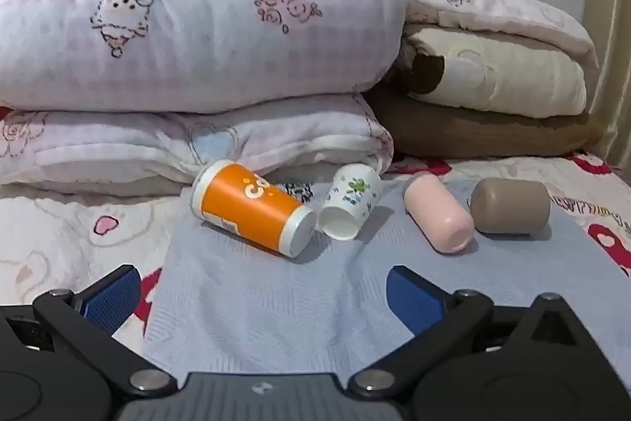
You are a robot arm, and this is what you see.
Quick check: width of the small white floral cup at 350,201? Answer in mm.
That'd be about 56 millimetres.
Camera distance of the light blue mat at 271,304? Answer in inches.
14.3 inches.
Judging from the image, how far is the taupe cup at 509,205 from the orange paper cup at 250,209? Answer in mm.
That's roughly 333 millimetres.
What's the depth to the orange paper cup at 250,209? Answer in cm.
Approximately 42.0 centimetres.
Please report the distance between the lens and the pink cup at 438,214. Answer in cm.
Roughly 42.0 centimetres.
